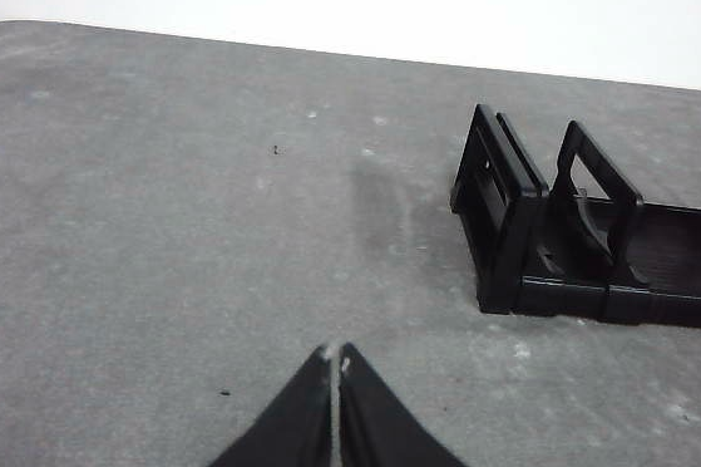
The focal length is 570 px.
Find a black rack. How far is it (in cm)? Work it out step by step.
Pixel: (620, 257)
Edge pixels: (584, 316), (598, 145)
Apparent span = sqrt((598 - 584)^2 + (316 - 145)^2) = 172 px
Real span: about 10.1 cm
Depth = focal length * real span / apparent span = 570 * 10.1 / 172 = 33.5 cm
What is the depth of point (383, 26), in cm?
69.5
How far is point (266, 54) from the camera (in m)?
0.67
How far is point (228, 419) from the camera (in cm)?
24.3
